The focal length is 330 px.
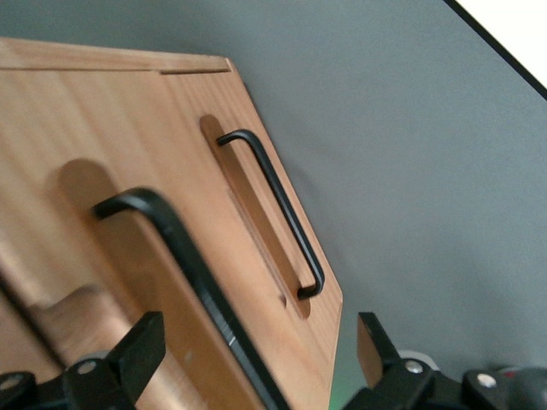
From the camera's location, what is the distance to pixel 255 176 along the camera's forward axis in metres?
0.312

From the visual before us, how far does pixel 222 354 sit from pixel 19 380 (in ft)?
0.311

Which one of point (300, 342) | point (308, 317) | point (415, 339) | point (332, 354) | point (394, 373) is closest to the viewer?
point (394, 373)

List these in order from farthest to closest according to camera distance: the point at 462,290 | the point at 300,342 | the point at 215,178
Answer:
1. the point at 462,290
2. the point at 300,342
3. the point at 215,178

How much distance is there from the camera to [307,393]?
26.1 cm

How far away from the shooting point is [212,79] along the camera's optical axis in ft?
1.036

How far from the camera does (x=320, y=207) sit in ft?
1.396

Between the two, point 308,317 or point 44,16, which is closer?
point 308,317

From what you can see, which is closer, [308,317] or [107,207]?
[107,207]

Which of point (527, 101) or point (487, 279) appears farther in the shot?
point (487, 279)

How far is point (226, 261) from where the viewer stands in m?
0.224

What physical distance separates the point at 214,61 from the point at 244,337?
0.283 metres

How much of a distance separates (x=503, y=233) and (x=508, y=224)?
12 mm

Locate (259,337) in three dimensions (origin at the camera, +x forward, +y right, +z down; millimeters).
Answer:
(225, -13, 91)

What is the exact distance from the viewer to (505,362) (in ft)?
1.441

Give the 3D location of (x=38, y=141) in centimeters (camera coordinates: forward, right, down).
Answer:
(14.1, -10.3, -2.8)

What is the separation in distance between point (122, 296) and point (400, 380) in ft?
0.398

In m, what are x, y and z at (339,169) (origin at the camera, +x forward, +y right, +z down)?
(0.399, 0.075, -0.043)

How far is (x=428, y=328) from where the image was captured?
0.452 metres

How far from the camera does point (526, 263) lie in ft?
1.249

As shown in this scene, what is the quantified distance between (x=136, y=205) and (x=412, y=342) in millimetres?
456

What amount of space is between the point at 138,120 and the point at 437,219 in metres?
0.340

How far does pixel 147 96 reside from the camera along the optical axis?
0.218 metres
